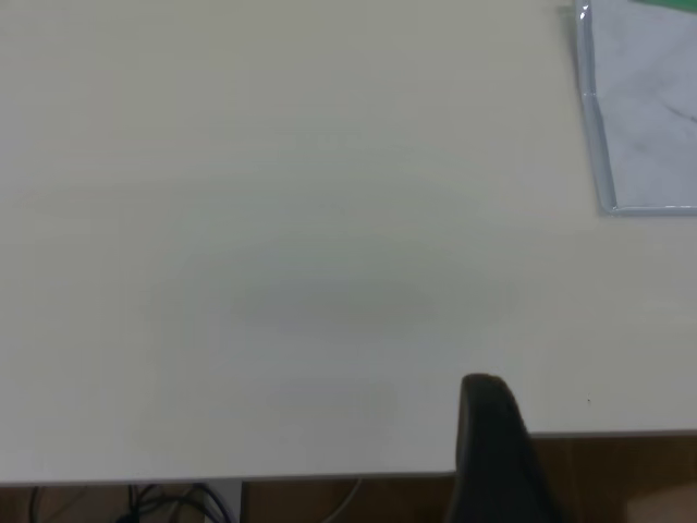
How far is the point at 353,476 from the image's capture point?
45.0 cm

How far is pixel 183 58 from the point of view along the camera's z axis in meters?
0.58

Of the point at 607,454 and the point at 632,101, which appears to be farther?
the point at 607,454

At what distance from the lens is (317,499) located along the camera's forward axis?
115.0 cm

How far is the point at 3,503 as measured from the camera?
3.641 feet

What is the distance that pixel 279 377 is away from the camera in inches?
18.50

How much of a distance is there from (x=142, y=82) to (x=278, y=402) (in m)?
0.30

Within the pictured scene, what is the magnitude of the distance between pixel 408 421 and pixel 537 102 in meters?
0.30

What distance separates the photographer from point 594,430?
46.6 centimetres

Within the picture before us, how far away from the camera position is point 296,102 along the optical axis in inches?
22.25

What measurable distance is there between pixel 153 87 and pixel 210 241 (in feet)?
0.51

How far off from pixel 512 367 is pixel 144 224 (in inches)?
11.63

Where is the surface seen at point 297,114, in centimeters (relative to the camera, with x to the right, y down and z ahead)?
(-4.9, -13.0, 56.1)

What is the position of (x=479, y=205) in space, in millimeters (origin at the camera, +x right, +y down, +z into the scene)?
(99, -51, 532)

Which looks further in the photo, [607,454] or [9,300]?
[607,454]

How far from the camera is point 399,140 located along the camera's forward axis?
555 mm

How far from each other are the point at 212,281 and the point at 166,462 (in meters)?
0.13

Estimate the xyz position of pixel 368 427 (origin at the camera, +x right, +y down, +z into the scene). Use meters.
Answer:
(0.009, 0.109, 0.459)

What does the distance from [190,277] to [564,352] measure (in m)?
0.28

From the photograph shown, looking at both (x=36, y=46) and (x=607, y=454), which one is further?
(x=607, y=454)

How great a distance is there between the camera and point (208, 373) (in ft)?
1.54
